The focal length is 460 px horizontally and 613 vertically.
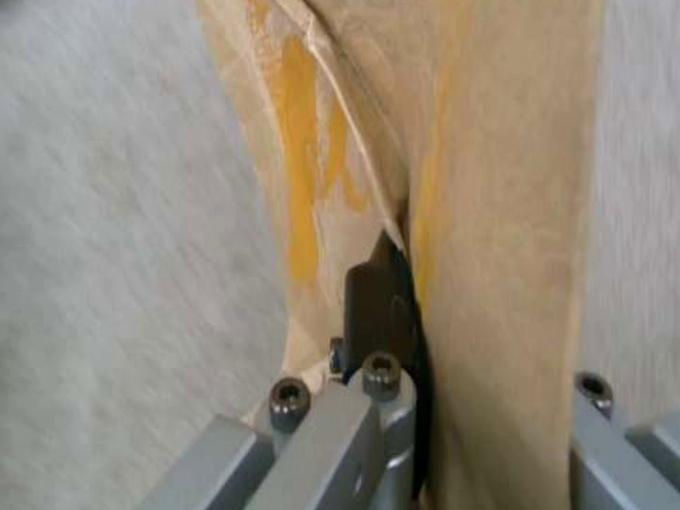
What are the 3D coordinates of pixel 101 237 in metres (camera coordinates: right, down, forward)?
(-0.157, -0.009, 0.311)

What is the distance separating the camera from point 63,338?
29.6 cm

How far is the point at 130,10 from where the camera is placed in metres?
0.36

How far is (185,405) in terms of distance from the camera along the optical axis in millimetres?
274

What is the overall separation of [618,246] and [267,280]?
21.1cm

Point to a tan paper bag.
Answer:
(437, 102)

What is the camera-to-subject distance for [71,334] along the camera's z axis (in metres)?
0.30

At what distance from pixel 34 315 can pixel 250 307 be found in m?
0.14

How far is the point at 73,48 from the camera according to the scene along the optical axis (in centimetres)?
35.5

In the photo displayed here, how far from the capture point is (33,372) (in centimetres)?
29.3

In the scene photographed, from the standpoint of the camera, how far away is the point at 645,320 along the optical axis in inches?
9.84

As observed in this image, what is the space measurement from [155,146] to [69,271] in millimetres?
83

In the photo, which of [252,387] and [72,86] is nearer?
[252,387]

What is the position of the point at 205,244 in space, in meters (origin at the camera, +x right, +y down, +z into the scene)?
(-0.085, -0.005, 0.299)

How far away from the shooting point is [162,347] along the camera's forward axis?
285 millimetres

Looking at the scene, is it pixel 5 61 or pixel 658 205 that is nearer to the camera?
pixel 658 205

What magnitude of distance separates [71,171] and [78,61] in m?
0.07
